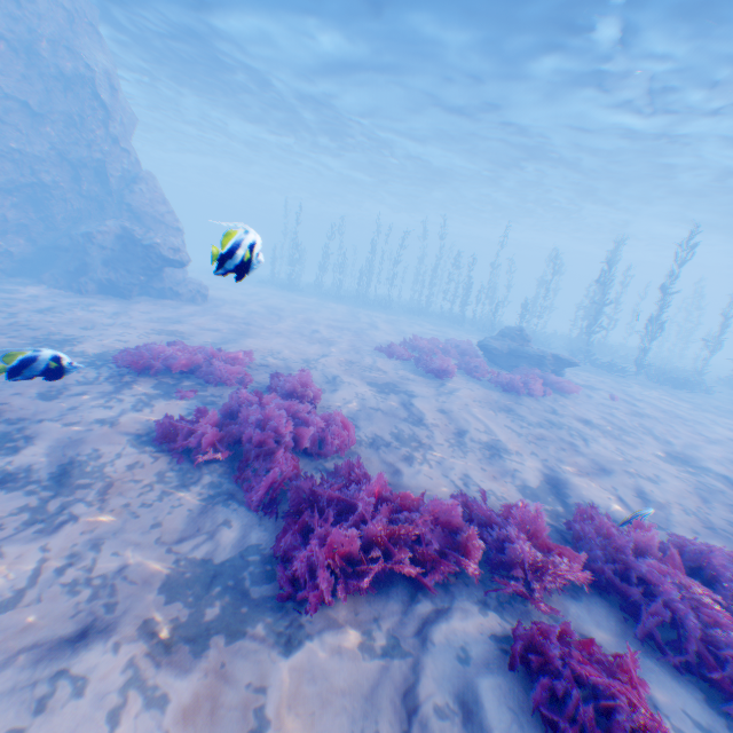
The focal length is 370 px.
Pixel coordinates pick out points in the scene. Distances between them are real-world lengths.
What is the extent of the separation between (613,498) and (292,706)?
251 inches

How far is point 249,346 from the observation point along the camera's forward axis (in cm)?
1227

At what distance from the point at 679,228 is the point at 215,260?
4949 cm

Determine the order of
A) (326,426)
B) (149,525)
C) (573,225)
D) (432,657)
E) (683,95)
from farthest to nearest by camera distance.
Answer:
1. (573,225)
2. (683,95)
3. (326,426)
4. (149,525)
5. (432,657)

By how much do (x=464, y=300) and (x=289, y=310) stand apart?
14.2 m

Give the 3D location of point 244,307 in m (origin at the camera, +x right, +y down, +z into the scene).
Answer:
(-6.59, -3.19, 19.81)

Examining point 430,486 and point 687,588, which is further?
point 430,486

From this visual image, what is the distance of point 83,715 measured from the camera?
2457mm

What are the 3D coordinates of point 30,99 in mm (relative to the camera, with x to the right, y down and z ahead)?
(-14216, -11310, 15500)

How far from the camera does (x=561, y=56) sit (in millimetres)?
14820

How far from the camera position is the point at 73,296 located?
14930mm

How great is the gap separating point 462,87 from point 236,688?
23.6m

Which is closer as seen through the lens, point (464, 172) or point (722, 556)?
point (722, 556)

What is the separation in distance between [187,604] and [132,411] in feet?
14.3

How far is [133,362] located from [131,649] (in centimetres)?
646

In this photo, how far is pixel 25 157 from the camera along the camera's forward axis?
51.5ft

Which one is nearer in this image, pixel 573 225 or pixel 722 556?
pixel 722 556

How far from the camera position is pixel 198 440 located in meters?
5.65

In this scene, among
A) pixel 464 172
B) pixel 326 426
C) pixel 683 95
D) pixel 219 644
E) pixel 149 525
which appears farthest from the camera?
pixel 464 172

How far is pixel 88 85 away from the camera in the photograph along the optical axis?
53.5ft

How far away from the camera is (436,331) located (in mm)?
24453

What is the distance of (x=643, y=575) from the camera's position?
4.22 m

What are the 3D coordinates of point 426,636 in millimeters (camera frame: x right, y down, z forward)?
(565, 2534, 3443)
